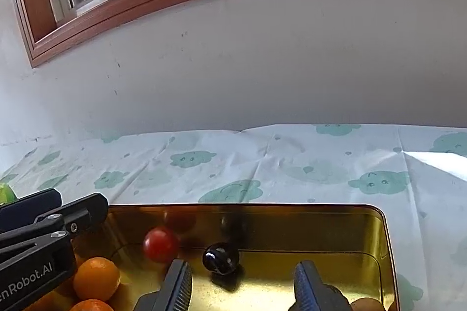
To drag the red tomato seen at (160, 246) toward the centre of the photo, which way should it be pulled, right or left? Right.
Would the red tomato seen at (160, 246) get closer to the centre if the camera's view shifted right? No.
